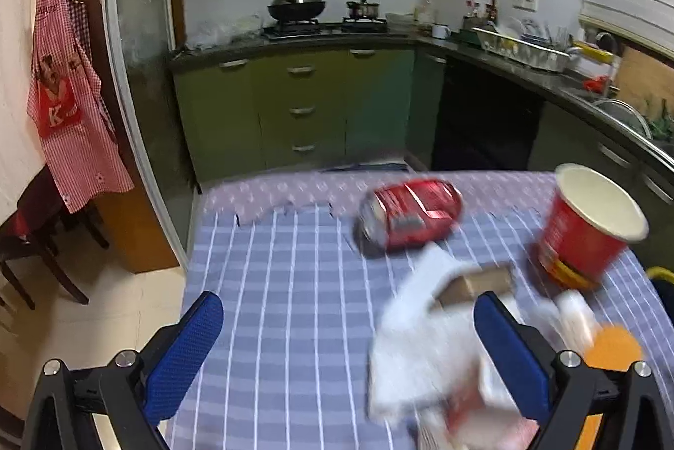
If the red noodle cup were slid straight up to the top edge of the photo, would it still be in the left half?
=> no
Should a planner that only sees the left half of the picture be able to grasp the red noodle cup?
=> no
